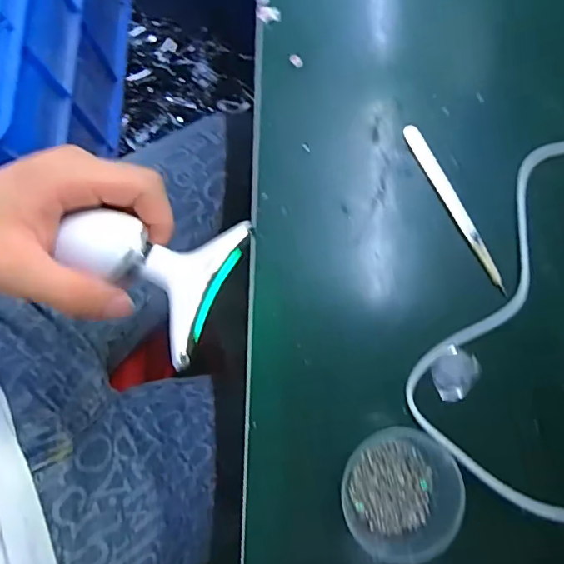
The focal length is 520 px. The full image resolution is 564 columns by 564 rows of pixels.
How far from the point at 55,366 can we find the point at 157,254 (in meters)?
0.217

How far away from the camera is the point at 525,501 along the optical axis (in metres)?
0.297

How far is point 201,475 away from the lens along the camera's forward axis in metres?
0.496

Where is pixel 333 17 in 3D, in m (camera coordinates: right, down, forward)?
(0.038, -0.193, 0.372)

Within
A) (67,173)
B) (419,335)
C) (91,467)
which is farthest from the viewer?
(91,467)

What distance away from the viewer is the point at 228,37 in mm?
1003

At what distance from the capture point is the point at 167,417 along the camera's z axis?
51.5 cm

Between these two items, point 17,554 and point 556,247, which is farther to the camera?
point 17,554

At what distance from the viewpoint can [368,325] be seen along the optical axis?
0.345 m

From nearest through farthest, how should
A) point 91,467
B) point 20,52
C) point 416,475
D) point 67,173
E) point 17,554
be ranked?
point 67,173, point 416,475, point 17,554, point 91,467, point 20,52

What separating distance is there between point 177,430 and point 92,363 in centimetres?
9.9

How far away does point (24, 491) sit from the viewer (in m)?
0.386

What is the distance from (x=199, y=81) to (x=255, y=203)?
71.2 cm

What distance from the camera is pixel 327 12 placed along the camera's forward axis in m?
0.373

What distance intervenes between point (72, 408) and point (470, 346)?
0.317m

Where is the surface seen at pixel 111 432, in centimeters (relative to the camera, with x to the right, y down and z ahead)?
(-14.4, 12.8, 46.5)

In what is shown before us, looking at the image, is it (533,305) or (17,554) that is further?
(17,554)

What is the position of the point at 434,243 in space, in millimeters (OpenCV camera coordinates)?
(103, -26, 343)

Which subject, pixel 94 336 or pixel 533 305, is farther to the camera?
pixel 94 336

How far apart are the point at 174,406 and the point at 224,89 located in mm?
663

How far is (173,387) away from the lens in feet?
1.916

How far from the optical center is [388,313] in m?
0.342

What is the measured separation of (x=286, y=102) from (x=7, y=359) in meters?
0.291
